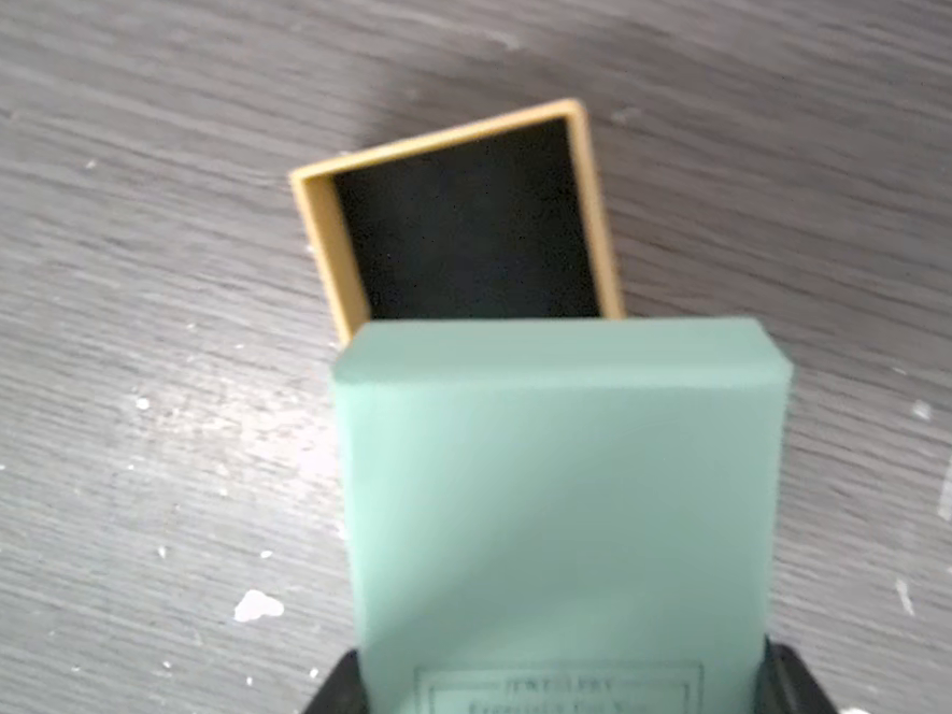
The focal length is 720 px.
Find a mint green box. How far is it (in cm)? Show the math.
Location: (521, 662)
Endpoints: (355, 612), (766, 612)
Apparent size = 766 − 355 = 411 px
True size ≈ 4.6 cm
Distance from the camera = focal length × true size / apparent size = 720 × 4.6 / 411 = 8.1 cm
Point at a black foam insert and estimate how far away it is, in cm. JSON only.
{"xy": [464, 219], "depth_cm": 14.1}
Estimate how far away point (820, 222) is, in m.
0.141
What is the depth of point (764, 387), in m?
0.075
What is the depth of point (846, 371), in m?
0.146
